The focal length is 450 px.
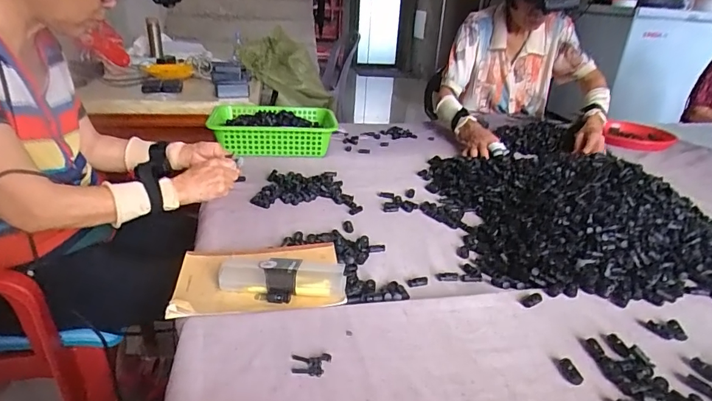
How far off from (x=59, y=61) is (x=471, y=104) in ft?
3.72

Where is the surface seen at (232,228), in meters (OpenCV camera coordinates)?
(-0.211, 0.047, 0.764)

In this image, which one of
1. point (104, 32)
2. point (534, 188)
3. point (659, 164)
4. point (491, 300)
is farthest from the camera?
point (104, 32)

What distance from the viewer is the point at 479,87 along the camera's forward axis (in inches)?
56.91

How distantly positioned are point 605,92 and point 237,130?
3.409 ft

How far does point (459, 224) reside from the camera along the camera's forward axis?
80.8 centimetres

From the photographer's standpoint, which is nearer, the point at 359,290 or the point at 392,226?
the point at 359,290

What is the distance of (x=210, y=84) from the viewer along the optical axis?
220.0 centimetres

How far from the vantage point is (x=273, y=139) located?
108.5 centimetres

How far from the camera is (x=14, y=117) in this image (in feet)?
2.11

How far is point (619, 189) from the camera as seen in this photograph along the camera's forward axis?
0.81 meters

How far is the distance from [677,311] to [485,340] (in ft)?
0.91

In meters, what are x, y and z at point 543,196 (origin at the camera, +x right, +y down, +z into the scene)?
(0.340, -0.007, 0.812)

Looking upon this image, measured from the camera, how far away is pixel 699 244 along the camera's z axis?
703 millimetres

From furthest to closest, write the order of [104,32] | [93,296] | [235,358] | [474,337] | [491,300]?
1. [104,32]
2. [93,296]
3. [491,300]
4. [474,337]
5. [235,358]

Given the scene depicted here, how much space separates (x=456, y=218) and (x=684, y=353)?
0.40m

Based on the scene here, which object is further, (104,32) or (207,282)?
(104,32)

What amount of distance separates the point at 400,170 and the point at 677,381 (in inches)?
27.02

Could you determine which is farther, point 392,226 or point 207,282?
point 392,226

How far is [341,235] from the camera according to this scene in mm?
715

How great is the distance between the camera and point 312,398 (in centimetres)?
41.3

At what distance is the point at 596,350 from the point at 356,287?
0.938 ft

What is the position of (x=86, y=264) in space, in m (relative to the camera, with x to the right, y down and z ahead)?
(-0.454, 0.107, 0.752)
